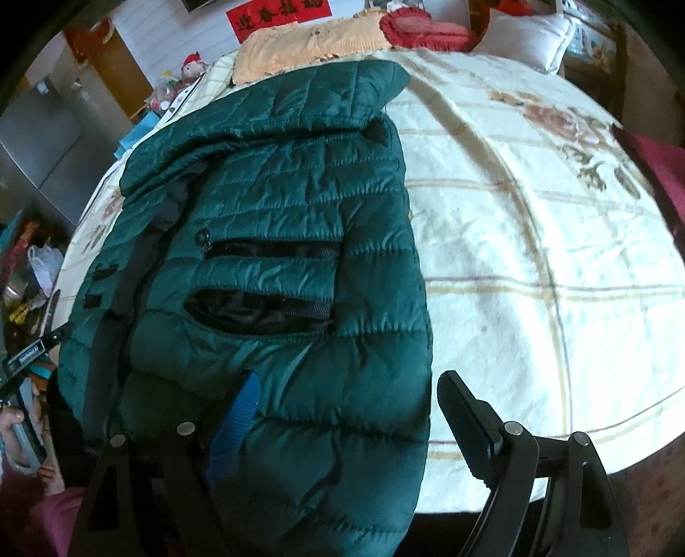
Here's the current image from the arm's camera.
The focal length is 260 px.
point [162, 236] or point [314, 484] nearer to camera point [314, 484]
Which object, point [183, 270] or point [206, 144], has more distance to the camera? point [206, 144]
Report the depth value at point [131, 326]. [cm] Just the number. 16.4
